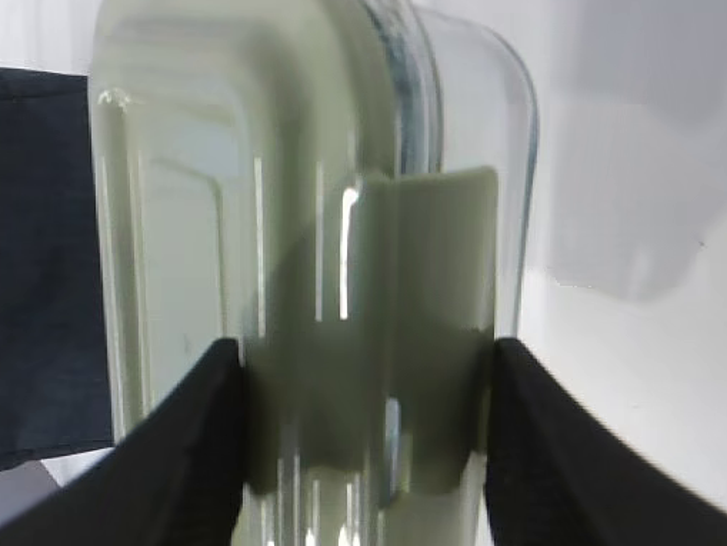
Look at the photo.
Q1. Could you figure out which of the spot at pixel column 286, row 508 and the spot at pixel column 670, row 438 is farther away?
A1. spot at pixel column 670, row 438

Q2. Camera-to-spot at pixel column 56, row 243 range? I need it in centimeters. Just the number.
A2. 41

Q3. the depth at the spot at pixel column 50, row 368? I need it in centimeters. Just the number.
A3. 42

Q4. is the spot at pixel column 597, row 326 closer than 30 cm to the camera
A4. yes

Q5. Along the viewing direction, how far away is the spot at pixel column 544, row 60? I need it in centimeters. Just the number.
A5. 20

